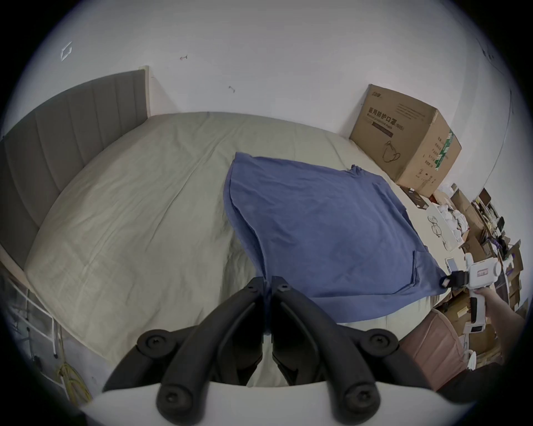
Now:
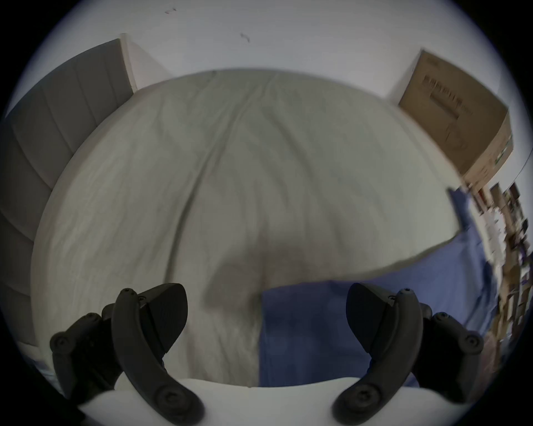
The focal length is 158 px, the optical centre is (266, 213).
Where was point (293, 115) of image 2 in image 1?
[247, 144]
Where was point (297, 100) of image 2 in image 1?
[254, 137]
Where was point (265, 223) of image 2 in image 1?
[221, 175]
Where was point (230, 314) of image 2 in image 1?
[204, 194]
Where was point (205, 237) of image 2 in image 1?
[200, 177]
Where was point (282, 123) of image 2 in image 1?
[239, 148]
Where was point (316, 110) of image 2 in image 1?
[262, 142]
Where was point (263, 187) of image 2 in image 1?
[223, 167]
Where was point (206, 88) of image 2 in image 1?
[204, 126]
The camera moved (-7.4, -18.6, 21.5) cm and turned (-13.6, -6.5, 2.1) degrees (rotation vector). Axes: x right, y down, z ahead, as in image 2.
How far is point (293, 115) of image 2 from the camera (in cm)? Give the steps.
Same point in image 1: (247, 144)
Lens distortion: too large to triangulate
Depth ≈ 24.9 cm
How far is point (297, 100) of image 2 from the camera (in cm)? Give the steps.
Same point in image 1: (254, 137)
Lens distortion: too large to triangulate
Depth ≈ 29.7 cm
